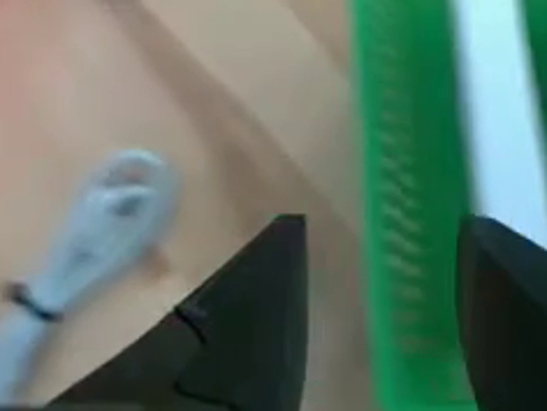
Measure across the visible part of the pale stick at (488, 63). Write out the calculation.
True size ≈ 1.7 cm
Endpoints: (456, 69), (529, 57)
Size in pixels = √((529 - 456)² + (69 - 57)²) = 74 px
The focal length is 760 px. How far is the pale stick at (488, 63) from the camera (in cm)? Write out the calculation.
Depth = focal length · true size / size in pixels = 760 · 1.7 / 74 = 17.5 cm
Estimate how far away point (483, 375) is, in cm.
9.4
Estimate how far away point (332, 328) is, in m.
0.246
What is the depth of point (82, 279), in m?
0.254
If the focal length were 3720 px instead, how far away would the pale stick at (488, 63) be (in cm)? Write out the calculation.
Depth = focal length · true size / size in pixels = 3720 · 1.7 / 74 = 85.5 cm
